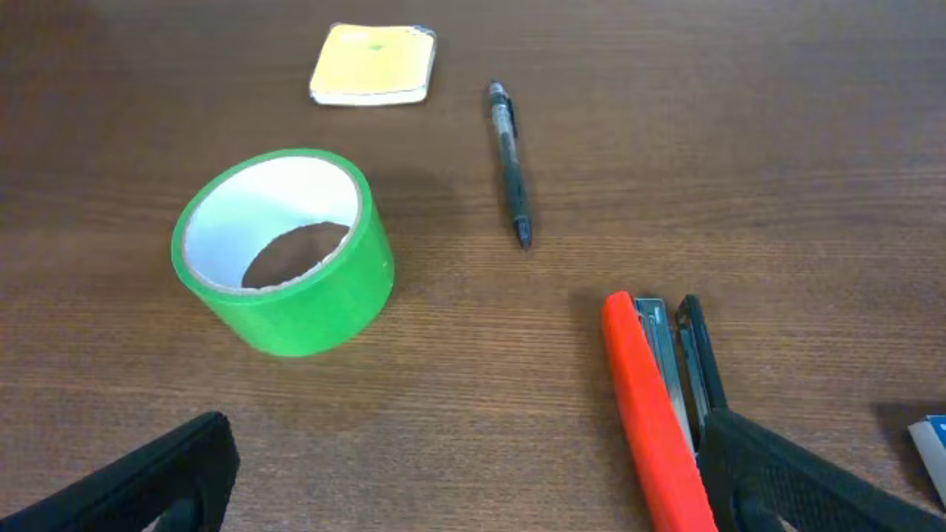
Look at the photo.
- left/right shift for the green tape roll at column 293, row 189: Left 92 mm.
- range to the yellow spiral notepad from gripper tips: 321 mm.
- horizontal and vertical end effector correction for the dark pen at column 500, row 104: Right 17 mm, up 30 mm.
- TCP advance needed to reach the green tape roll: 168 mm.
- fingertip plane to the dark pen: 257 mm.
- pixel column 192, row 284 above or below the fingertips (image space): Above.
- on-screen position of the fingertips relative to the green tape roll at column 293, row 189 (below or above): Below.
